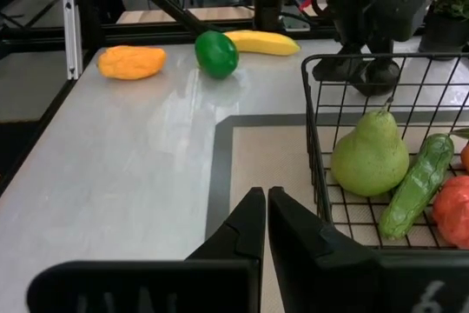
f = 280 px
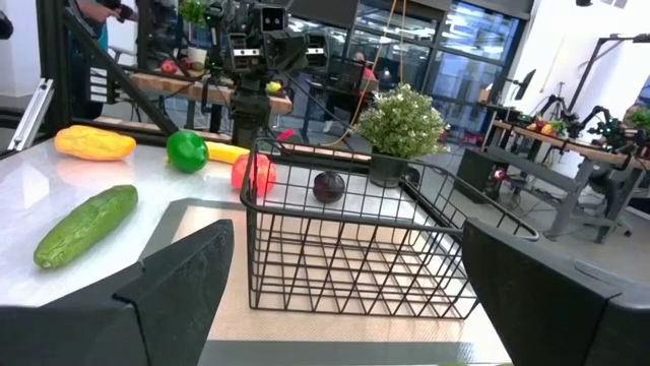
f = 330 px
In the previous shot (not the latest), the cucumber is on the right.
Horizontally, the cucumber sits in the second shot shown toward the left.
